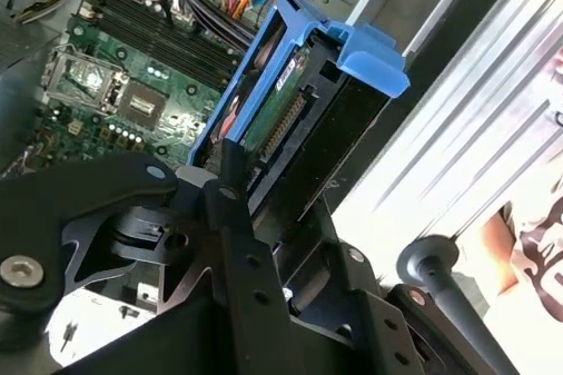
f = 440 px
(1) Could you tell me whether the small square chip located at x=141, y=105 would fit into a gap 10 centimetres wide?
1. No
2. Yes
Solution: 2
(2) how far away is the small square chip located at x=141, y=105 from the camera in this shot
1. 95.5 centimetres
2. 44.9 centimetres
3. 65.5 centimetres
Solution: 2
